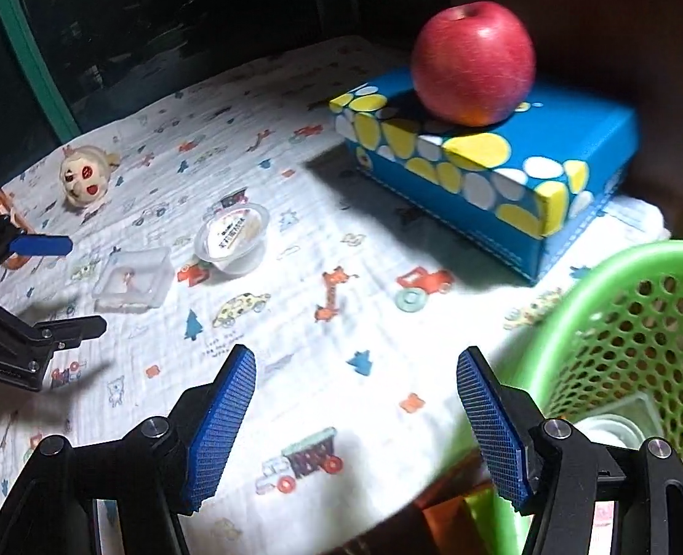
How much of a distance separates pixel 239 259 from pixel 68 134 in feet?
1.92

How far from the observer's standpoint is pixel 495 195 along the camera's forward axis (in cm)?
20.8

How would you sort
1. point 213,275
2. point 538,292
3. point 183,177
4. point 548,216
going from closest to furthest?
point 548,216
point 538,292
point 213,275
point 183,177

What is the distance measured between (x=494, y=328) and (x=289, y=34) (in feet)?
2.46

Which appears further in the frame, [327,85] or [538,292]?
[327,85]

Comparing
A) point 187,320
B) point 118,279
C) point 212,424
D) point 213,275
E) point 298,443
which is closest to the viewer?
point 212,424

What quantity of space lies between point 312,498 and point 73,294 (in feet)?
1.18

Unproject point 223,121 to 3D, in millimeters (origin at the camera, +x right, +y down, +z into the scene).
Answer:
(-193, -248, 552)

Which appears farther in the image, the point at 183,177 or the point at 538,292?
the point at 183,177

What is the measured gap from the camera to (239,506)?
0.19 m

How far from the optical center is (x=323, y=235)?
0.33 meters

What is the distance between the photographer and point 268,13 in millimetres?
638

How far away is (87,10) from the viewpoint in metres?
0.45

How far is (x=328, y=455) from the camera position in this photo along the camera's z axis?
20.5 centimetres

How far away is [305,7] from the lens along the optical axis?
0.66 metres

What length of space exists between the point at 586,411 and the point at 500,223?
228 millimetres

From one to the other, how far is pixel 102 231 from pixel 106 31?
0.42 metres

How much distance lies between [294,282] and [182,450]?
232 mm

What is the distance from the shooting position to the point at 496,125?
0.23 metres

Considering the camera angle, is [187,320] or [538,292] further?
[187,320]

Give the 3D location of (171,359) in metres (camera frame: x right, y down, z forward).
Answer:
(-0.137, 0.068, 0.280)

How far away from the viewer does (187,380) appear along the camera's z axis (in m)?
0.26

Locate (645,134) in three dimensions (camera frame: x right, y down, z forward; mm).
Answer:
(246, -112, 217)
